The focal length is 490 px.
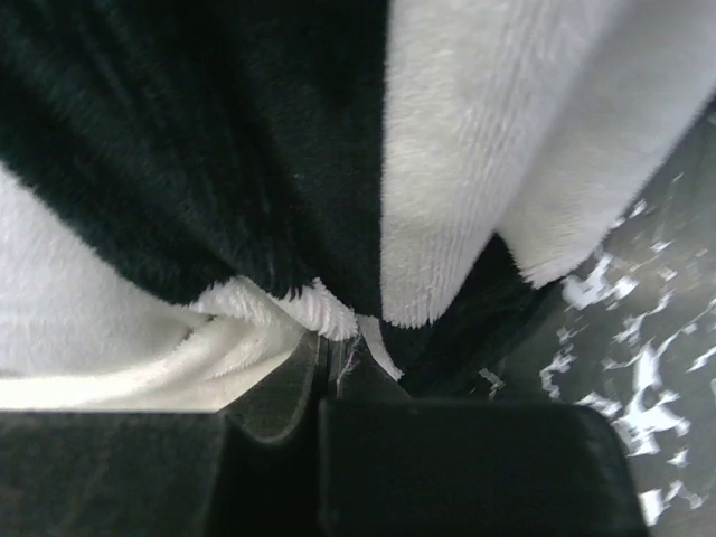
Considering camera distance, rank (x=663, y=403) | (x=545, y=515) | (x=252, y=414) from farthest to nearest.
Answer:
(x=663, y=403)
(x=252, y=414)
(x=545, y=515)

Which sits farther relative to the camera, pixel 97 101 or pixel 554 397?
pixel 554 397

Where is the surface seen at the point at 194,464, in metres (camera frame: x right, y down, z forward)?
(-0.011, 0.013, 0.032)

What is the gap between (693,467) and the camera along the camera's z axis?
0.171 meters

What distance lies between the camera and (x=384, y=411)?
0.035 m

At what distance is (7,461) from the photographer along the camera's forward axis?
0.103 ft

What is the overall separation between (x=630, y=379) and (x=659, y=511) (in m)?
0.048

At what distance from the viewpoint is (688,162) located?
17.8cm

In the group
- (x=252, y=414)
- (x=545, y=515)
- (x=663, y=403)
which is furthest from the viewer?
(x=663, y=403)

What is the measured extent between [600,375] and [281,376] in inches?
5.58

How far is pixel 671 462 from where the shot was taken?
173 mm

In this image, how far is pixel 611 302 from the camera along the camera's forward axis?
185mm

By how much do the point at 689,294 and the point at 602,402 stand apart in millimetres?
51

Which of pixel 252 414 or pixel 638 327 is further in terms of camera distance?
pixel 638 327

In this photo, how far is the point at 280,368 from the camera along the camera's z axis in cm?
10.2

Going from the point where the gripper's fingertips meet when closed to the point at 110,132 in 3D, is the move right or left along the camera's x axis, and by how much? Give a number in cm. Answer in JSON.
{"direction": "left", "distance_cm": 3.4}

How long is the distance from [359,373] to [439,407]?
0.065m

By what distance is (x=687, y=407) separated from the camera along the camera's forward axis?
17.2 centimetres

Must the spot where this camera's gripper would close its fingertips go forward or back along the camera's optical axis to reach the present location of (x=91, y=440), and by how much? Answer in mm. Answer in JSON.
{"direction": "back", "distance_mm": 117}

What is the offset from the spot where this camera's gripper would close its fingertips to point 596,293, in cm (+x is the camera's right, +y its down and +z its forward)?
(10.0, -0.9, 3.9)

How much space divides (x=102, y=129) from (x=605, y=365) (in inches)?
7.21

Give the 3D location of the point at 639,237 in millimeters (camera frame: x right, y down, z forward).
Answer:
(107, -12, 183)

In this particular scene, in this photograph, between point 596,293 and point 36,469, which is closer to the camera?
point 36,469

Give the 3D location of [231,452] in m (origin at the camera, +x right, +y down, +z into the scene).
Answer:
(-0.010, 0.015, 0.039)

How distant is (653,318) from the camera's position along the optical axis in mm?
179

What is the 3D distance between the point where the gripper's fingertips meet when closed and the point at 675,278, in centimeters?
12.8

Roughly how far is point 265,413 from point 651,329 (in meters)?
0.161
